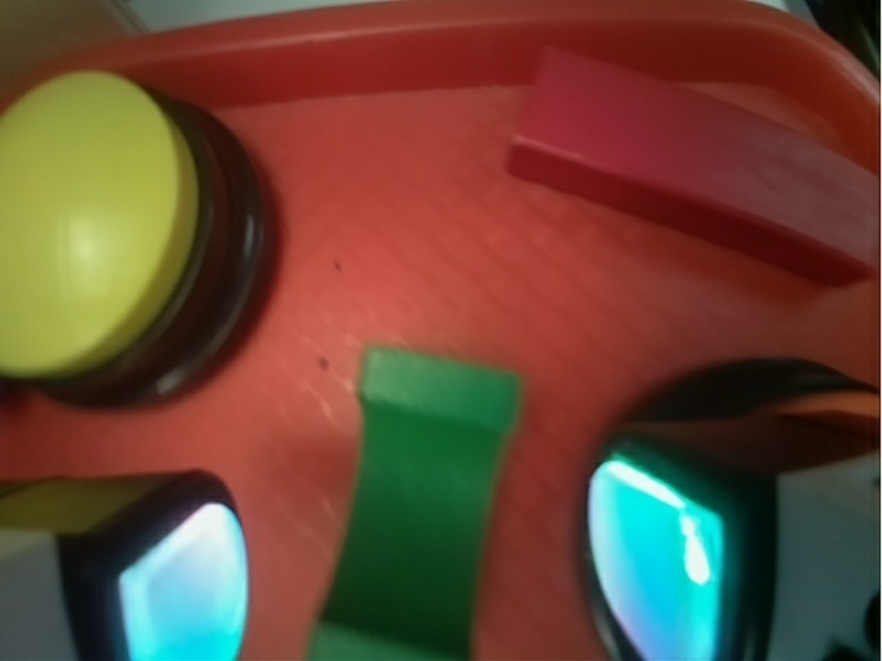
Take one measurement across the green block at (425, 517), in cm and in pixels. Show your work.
Real size: about 2.9 cm
Endpoints: (353, 504), (486, 529)
Size in the image = sqrt((486 - 353)^2 + (529 - 504)^2) = 135 px
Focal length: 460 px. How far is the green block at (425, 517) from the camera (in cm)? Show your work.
Depth = focal length * real size / size in the image = 460 * 2.9 / 135 = 9.9 cm
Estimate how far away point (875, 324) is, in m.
0.11
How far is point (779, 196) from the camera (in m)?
0.10
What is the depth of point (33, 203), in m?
0.09
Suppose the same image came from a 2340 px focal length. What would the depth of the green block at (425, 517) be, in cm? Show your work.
Depth = focal length * real size / size in the image = 2340 * 2.9 / 135 = 50.3 cm
